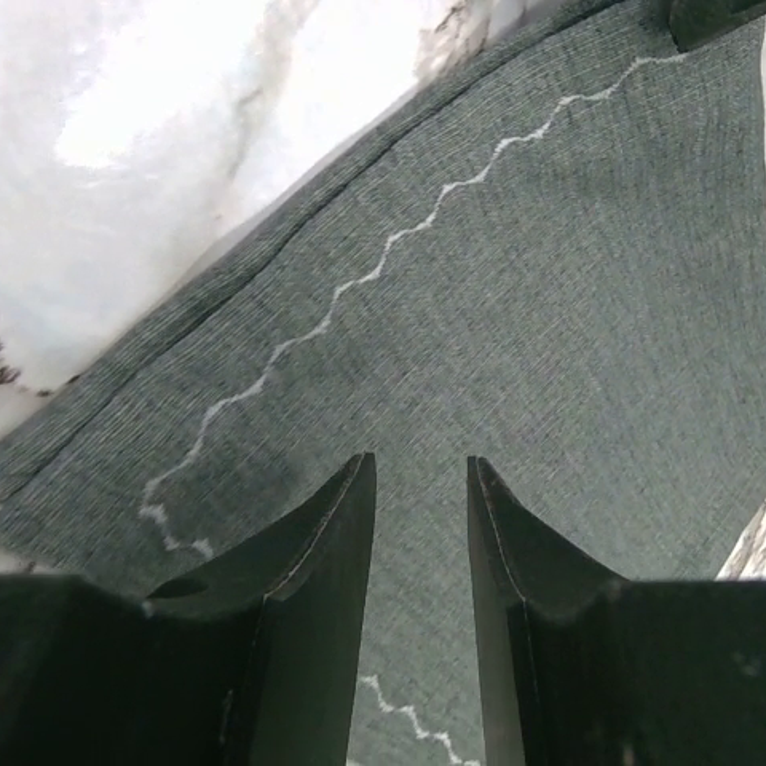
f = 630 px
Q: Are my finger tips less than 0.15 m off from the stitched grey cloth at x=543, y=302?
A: yes
